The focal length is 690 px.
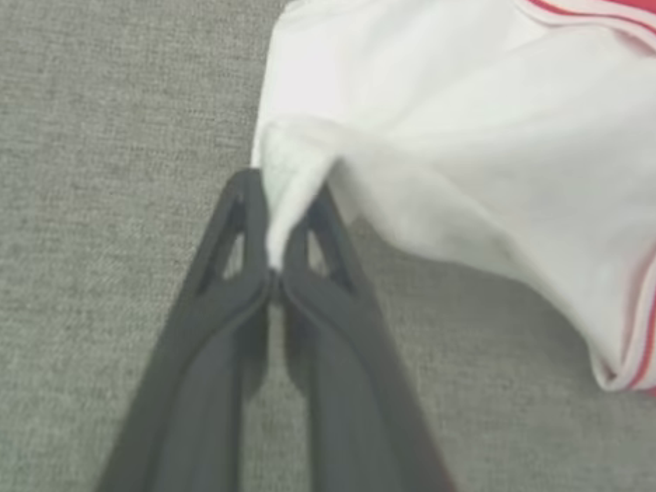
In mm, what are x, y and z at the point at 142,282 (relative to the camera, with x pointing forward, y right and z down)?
(161, -44, 8)

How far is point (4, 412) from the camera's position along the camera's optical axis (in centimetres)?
14.7

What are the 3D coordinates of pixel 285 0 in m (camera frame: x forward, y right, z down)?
(0.201, -0.014, -0.075)

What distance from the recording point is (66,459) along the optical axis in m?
0.147

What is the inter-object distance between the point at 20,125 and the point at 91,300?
0.167 feet

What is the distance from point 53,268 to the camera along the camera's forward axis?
0.519ft

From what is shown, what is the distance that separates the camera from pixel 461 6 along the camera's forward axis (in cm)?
17.7

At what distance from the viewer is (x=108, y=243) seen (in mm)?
163

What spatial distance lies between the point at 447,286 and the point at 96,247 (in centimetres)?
8.6

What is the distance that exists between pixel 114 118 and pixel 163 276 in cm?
4.6

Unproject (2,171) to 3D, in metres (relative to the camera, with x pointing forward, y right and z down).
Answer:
(0.164, -0.081, -0.018)

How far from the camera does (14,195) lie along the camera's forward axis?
6.39 inches

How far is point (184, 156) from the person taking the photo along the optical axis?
0.174 m

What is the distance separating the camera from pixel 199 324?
0.076m

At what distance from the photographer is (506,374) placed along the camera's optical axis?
172 mm

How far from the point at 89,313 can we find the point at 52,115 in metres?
0.054
